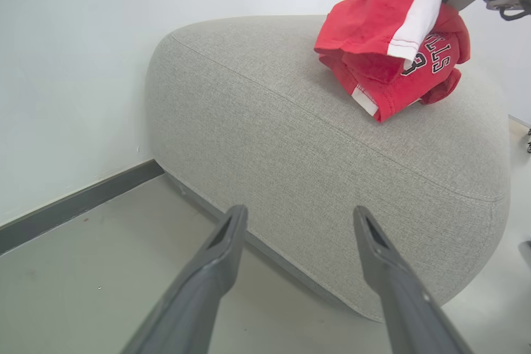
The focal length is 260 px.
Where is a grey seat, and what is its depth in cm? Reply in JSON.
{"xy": [284, 138], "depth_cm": 31.6}
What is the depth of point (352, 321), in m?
0.479
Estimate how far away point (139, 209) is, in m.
0.530
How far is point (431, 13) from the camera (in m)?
0.246
